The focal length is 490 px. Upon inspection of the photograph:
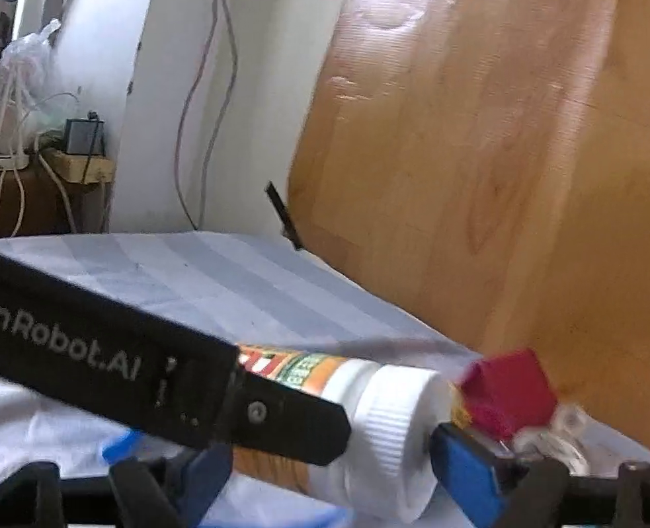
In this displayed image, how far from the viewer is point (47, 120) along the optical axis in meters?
0.687

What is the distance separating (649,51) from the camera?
35.6cm

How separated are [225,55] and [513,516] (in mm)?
784

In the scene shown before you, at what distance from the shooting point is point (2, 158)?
61.9 centimetres

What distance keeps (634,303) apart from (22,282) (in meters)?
0.476

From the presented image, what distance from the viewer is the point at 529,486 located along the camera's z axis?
0.248 feet

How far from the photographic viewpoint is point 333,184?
616 millimetres

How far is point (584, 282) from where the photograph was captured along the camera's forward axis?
0.427 metres

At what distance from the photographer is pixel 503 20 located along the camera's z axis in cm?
45.1

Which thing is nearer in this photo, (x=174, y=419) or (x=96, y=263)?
(x=174, y=419)

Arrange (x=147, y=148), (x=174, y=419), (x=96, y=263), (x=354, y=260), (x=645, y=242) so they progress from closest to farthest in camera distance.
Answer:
(x=174, y=419), (x=645, y=242), (x=96, y=263), (x=354, y=260), (x=147, y=148)

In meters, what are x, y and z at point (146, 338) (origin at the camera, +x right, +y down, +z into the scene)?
(-0.024, 0.010, 0.063)

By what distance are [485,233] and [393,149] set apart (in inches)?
5.79

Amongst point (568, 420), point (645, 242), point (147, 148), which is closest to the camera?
point (568, 420)

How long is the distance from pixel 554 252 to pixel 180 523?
0.452 metres

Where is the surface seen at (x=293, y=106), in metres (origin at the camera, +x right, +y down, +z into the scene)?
(-0.044, -0.219, 0.660)

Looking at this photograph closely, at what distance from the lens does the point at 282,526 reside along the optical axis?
21.5cm

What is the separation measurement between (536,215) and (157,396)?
1.487 feet

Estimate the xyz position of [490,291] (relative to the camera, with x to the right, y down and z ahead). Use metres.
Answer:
(0.171, 0.026, 0.492)

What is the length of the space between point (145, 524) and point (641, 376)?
47.9 centimetres

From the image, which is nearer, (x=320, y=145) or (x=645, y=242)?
(x=645, y=242)

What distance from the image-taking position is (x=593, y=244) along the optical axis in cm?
41.7

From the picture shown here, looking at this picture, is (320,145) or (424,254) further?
(320,145)
